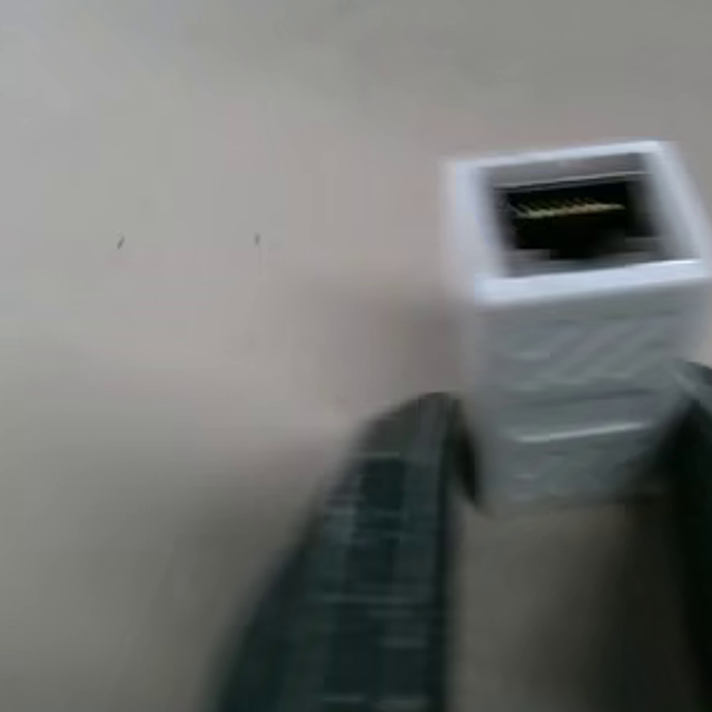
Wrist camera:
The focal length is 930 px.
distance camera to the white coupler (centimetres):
8.5
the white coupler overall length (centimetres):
3.7
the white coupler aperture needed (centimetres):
2.2
